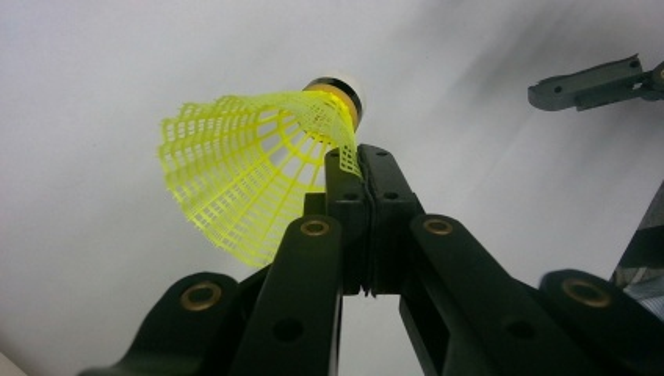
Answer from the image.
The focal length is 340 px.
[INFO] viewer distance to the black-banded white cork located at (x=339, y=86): 122 mm
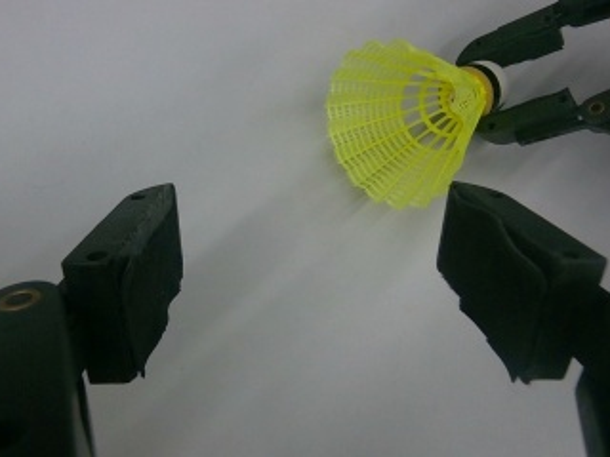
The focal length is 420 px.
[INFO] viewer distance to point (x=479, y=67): 189 mm
